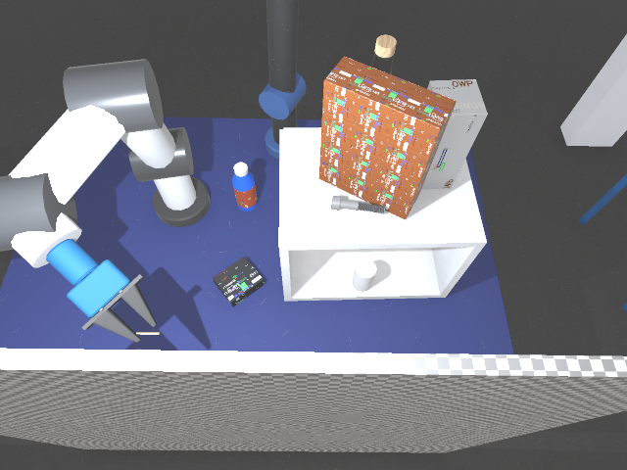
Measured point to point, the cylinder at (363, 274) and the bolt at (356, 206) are 8 inches apart.
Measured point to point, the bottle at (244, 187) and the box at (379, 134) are 17 inches apart.
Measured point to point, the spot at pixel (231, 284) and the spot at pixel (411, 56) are 73 inches apart.
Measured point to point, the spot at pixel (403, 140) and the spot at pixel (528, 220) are 56 inches apart.
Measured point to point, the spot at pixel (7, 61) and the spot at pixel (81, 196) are 67 inches apart.
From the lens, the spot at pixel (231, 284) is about 38 inches away.
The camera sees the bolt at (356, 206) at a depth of 30 inches.
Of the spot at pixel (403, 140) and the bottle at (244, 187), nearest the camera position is the spot at pixel (403, 140).
